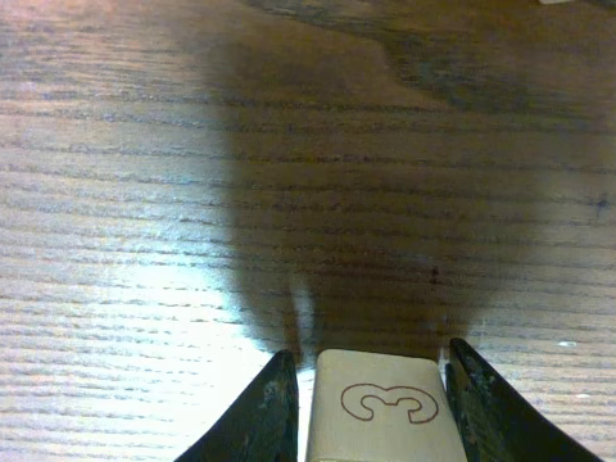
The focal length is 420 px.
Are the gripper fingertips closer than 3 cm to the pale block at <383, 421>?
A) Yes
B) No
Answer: A
